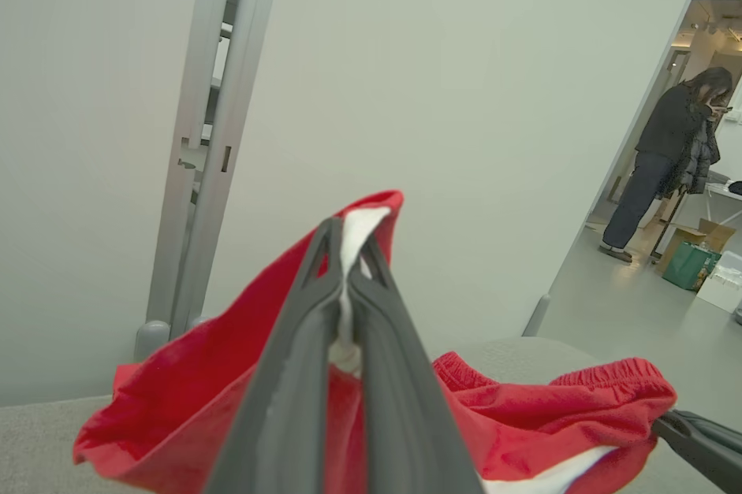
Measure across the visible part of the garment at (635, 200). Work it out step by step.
Actual span ≈ 77.6 cm
Edge pixels: (612, 246), (659, 154)
Span in pixels = √((659 − 612)² + (246 − 154)²) = 103 px
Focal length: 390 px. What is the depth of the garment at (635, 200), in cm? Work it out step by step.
Distance from the camera = focal length × actual span ÷ span in pixels = 390 × 77.6 ÷ 103 = 293.8 cm
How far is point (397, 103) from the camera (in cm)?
59.2
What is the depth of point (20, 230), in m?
0.414
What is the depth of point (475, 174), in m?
0.742
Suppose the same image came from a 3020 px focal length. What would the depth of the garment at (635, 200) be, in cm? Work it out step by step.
Distance from the camera = focal length × actual span ÷ span in pixels = 3020 × 77.6 ÷ 103 = 2275.3 cm
